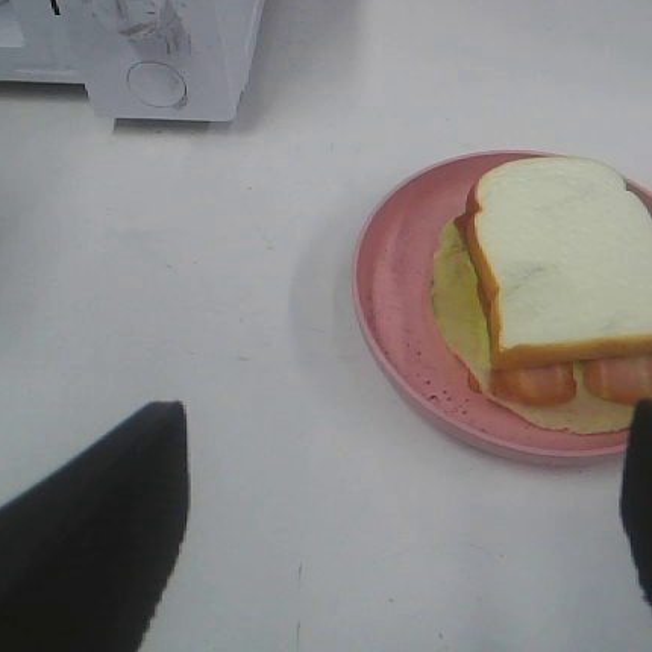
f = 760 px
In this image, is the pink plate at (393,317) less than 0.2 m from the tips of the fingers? no
